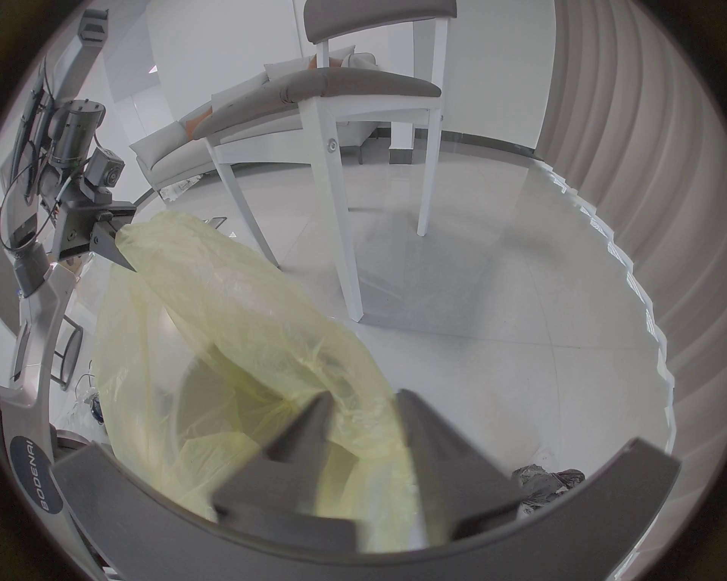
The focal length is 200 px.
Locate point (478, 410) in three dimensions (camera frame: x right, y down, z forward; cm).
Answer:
(22.5, 23.3, 31.1)

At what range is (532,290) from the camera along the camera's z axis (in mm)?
453

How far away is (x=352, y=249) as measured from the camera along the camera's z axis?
308 mm

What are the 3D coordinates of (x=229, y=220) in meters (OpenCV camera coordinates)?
(-0.679, -0.361, 0.843)

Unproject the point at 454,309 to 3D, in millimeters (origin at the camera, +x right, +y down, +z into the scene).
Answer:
(220, 43, 450)

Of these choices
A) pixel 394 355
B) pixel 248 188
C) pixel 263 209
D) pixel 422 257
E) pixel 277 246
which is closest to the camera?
pixel 394 355

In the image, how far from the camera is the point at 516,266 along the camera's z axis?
20.05 inches

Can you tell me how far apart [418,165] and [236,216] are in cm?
104.5

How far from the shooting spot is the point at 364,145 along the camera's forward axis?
1356mm

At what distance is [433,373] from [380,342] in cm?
13.1

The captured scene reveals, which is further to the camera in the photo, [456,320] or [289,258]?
[289,258]

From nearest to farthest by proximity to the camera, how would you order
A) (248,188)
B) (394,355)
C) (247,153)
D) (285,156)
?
(285,156) < (247,153) < (394,355) < (248,188)

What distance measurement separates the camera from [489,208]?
0.704 metres

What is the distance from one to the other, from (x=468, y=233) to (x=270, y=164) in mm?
1591

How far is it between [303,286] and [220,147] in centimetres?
38.9

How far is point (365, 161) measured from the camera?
43.58 inches

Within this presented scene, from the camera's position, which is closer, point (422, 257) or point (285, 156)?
point (285, 156)

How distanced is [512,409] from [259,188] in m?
1.507

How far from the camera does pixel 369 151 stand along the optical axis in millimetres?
1238

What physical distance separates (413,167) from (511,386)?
113.1 cm

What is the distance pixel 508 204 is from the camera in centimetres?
72.4

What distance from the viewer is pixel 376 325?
44.6 centimetres

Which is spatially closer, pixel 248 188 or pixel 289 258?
pixel 289 258
